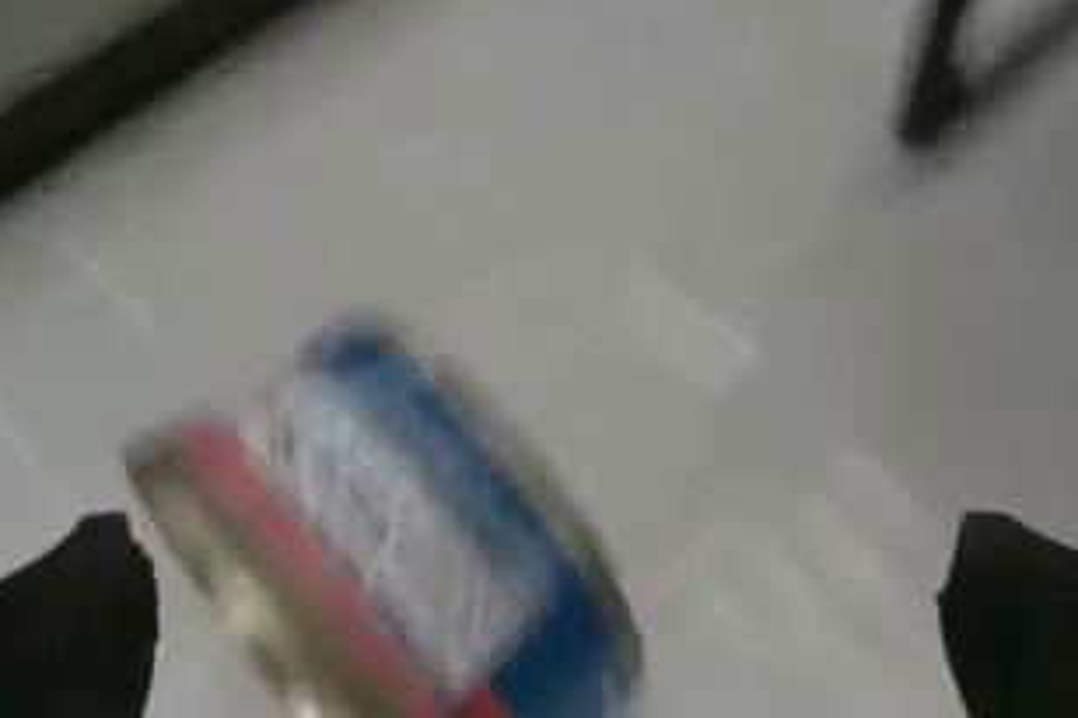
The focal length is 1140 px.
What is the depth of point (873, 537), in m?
0.228
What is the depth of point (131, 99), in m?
0.307
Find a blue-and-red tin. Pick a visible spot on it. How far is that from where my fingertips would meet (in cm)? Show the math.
Where the fingertips would meet: pixel (549, 577), depth ≈ 11.0 cm
Blue-and-red tin: pixel (393, 590), depth ≈ 13.7 cm
Forward = object depth - fingertip depth = 13.7 - 11.0 = 2.7 cm
Right of the fingertips ≈ -1.6 cm
Down from the fingertips ≈ 0.6 cm
Straight-line distance = √(forward² + right² + down²) = √(2.7² + (-1.6)² + 0.6²) = 3.2 cm
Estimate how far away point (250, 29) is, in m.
0.322
